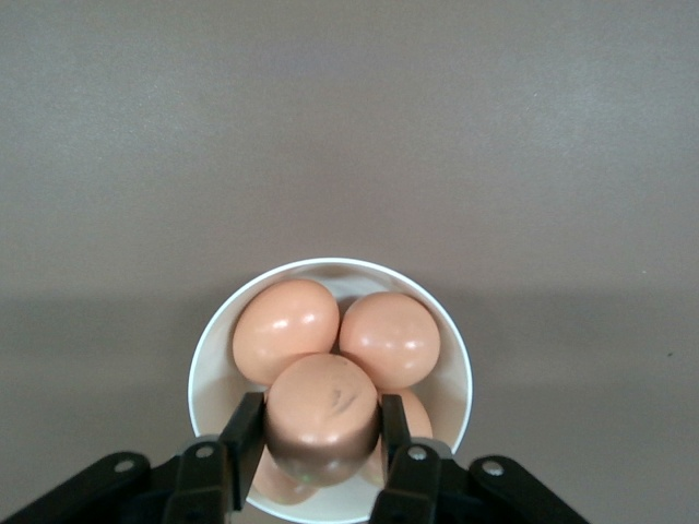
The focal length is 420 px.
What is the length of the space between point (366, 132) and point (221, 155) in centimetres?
7.2

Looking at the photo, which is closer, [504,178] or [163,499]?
[163,499]

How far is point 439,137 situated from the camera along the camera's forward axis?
208mm

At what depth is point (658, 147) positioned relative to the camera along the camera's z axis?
213 millimetres

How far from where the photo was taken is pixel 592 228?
217 millimetres

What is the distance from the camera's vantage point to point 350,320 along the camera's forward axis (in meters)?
0.18

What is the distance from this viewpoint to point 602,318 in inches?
8.81

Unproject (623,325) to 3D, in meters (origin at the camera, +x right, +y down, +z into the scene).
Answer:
(0.145, 0.033, 0.225)

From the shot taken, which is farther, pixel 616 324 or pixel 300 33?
pixel 616 324

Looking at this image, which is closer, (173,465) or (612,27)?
(173,465)

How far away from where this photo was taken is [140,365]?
8.61 inches

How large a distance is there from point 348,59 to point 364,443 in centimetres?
17.0

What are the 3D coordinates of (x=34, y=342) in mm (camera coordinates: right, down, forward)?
(-163, 40, 214)

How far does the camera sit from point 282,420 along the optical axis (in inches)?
5.55

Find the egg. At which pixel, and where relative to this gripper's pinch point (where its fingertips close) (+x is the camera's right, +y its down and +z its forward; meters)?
[326,417], offset (0.002, -0.009, -0.024)

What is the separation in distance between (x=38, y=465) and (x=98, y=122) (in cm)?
18.2

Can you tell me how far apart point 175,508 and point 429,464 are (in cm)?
6.2

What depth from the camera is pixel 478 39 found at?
0.666 ft
